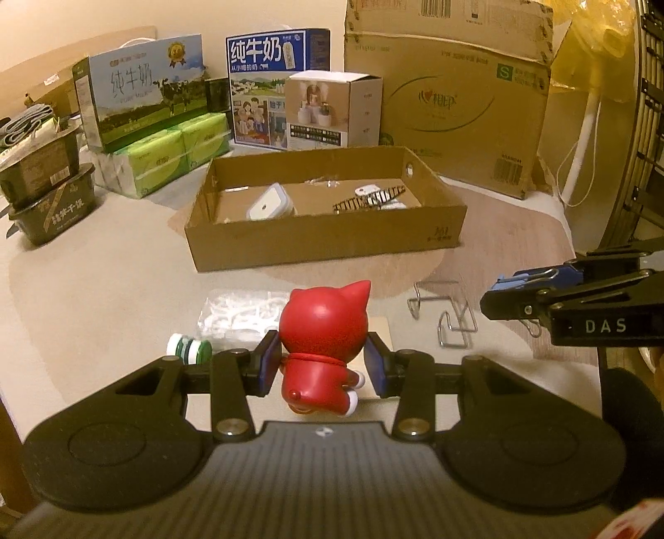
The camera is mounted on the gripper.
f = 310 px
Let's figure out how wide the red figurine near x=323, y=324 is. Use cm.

3.6 cm

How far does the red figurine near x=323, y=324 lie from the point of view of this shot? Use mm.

132 mm

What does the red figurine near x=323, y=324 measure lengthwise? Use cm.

5.6 cm

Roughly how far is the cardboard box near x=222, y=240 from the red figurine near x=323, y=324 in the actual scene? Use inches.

8.7 in

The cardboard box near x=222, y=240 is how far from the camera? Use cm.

31.7 cm

